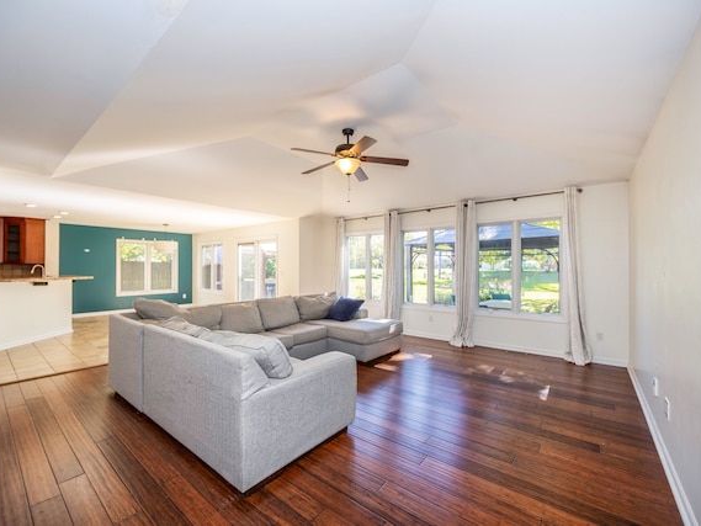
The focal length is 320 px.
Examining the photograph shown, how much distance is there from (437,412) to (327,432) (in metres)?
1.16

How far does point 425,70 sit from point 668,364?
111 inches

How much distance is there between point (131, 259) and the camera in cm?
930

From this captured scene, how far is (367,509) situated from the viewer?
5.86 ft

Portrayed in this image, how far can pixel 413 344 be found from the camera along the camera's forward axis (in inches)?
221

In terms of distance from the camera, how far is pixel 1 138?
2710 mm

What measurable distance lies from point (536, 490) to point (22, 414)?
4191mm

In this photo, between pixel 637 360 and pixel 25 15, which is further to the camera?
pixel 637 360

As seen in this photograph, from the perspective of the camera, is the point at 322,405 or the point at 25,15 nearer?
the point at 25,15

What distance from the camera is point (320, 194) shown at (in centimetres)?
653

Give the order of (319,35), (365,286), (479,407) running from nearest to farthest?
(319,35) < (479,407) < (365,286)

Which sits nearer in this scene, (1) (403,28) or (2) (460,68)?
(1) (403,28)

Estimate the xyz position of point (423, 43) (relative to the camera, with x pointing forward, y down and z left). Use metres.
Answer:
(2.20, -1.52, -0.51)

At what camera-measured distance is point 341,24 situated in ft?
5.78

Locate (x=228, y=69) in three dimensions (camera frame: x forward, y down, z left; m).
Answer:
(1.95, -1.17, 0.74)

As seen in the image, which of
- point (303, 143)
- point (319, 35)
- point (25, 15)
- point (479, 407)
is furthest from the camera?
point (303, 143)

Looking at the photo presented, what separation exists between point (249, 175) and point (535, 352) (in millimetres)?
5368

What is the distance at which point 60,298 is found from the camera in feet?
20.8

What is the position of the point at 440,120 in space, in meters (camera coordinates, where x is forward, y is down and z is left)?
(3.81, -1.72, -1.09)

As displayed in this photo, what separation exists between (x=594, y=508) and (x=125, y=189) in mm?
6084

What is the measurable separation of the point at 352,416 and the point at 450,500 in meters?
0.99

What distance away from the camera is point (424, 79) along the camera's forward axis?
9.21 ft

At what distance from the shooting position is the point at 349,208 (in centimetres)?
698
